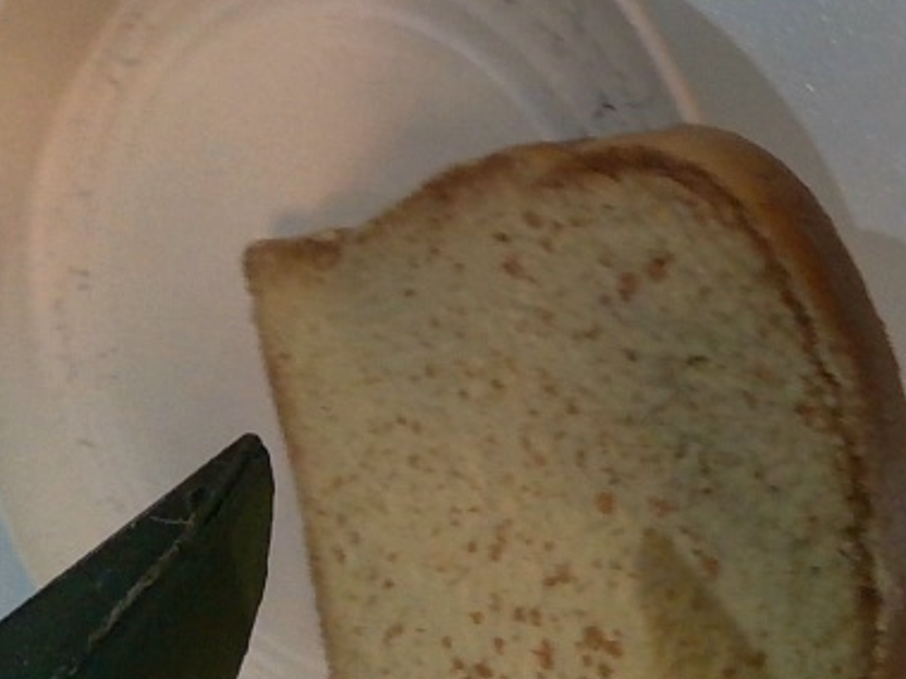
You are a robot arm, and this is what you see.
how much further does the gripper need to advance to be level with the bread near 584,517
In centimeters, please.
3.1 centimeters.
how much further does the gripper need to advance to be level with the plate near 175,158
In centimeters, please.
13.9 centimeters.
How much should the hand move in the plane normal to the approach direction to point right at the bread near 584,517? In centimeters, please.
Left 0.8 centimeters; down 3.7 centimeters.
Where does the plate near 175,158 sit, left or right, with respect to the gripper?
Left.
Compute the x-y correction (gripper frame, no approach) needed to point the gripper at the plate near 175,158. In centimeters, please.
Left 10.9 centimeters; down 2.5 centimeters.
